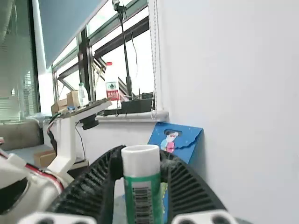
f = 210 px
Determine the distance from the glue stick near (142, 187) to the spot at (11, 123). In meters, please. approx. 2.392 meters
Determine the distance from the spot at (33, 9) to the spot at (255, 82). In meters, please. approx. 2.610 meters
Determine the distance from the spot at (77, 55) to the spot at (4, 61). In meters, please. approx. 1.147 meters
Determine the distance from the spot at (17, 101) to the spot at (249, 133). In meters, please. approx. 2.474 meters
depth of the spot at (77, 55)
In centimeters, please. approx. 165.7 centimeters
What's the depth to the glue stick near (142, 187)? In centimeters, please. approx. 10.7 centimeters
